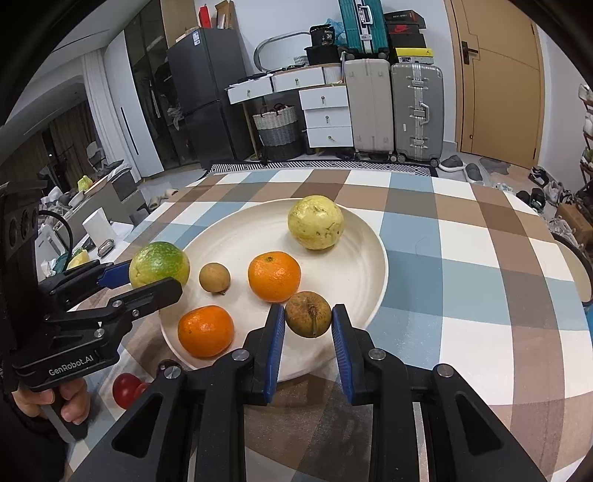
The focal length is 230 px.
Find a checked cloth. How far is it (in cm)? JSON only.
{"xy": [463, 259], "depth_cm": 17.2}
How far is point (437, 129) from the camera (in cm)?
109.7
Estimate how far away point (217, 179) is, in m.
0.407
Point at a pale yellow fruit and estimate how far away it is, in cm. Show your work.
Pixel: (315, 221)
Edges: (296, 202), (337, 242)
Apparent size = √((337 - 296)² + (242 - 202)²) = 57 px
Actual size ≈ 4.7 cm
Distance from the camera = focal length · actual size / apparent size = 230 · 4.7 / 57 = 19.0 cm
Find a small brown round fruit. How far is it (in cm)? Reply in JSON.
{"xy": [214, 277], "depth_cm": 17.1}
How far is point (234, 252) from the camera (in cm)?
21.5
